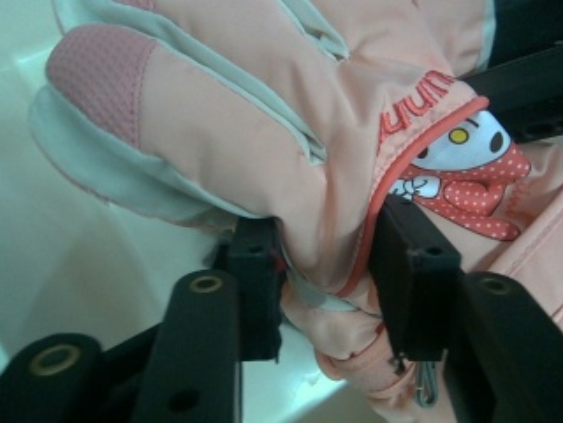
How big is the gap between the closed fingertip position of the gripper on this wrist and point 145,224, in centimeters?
12.1

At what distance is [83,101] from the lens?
0.247 feet

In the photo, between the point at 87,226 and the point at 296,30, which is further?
the point at 87,226

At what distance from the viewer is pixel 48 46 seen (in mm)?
207

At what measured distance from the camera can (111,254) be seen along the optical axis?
0.194 meters

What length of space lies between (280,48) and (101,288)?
0.160 metres

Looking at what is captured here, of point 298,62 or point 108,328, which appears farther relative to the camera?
point 108,328

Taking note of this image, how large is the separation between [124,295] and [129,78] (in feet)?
0.475

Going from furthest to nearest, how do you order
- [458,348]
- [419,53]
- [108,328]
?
[108,328] → [419,53] → [458,348]

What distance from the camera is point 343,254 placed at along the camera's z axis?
0.289ft

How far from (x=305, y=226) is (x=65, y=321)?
158 mm

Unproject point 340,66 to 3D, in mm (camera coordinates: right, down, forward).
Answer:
(13, -32, 83)

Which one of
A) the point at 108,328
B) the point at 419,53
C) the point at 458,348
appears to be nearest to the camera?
the point at 458,348

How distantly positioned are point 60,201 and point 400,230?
18.1cm

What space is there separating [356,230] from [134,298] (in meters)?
0.145

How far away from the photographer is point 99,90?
75 millimetres

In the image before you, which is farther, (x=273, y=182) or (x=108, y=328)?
(x=108, y=328)

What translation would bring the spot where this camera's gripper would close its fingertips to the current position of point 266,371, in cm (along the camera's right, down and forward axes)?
(-2.1, 7.6, 8.7)

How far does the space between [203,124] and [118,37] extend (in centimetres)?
2.3

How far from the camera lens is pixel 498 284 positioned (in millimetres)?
63

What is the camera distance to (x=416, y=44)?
8.6 cm

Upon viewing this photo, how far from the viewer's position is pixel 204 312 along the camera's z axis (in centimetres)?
6.1

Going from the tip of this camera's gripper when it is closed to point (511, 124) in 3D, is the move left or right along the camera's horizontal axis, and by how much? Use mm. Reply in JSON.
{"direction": "right", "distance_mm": 43}

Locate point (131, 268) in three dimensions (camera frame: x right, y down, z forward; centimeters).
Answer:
(-7.6, 2.9, 19.5)

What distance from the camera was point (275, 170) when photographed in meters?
0.079

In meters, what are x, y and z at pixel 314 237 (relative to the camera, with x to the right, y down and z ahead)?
(0.007, 0.006, 0.086)

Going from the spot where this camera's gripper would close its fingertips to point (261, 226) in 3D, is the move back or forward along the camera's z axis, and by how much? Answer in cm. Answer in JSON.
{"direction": "back", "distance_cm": 3.1}
